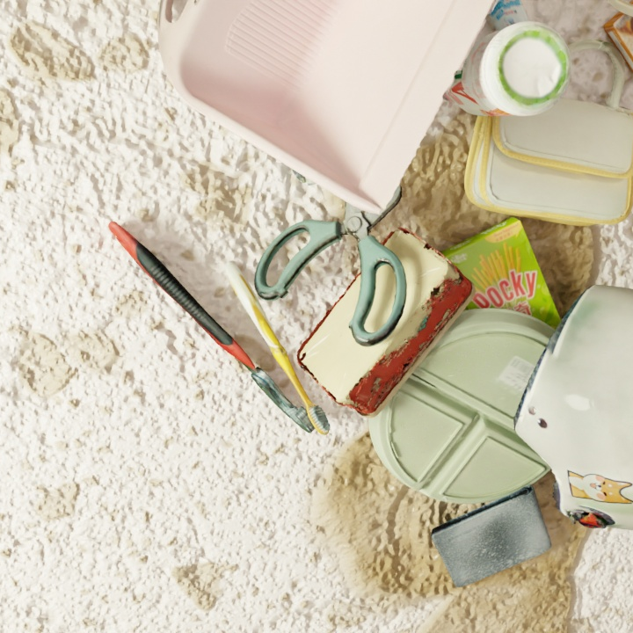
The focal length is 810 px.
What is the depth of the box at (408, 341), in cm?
76.1
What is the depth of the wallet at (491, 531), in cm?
87.7
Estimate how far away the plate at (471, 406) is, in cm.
82.8
